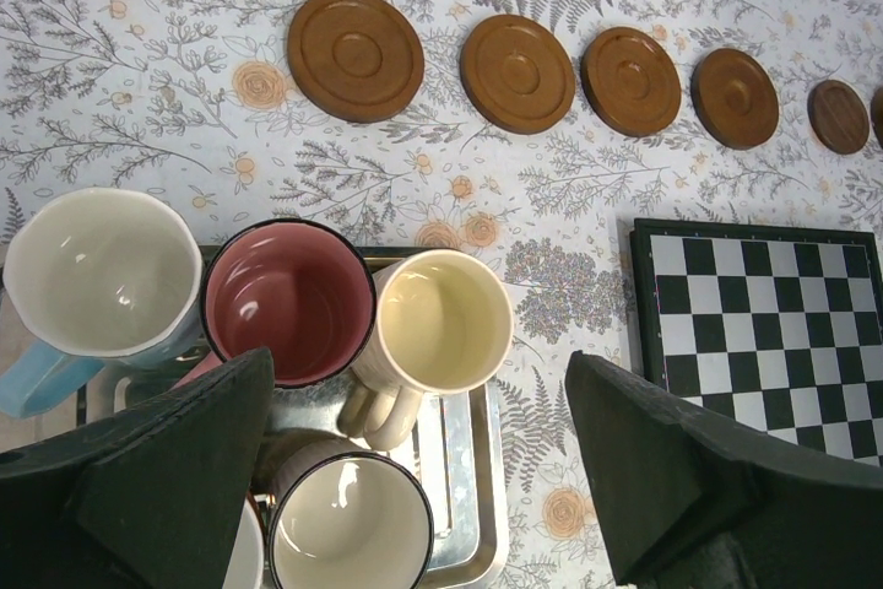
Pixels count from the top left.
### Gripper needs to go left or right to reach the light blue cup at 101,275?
Should be left.

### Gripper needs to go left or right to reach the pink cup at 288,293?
Should be left.

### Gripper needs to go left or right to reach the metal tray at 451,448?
Should be right.

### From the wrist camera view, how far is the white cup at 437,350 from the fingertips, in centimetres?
The gap is 25.5cm.

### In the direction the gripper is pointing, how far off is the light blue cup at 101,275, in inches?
Roughly 5.0in.

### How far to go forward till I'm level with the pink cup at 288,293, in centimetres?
Around 16.3cm forward.

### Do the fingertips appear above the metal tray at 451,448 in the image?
Yes.

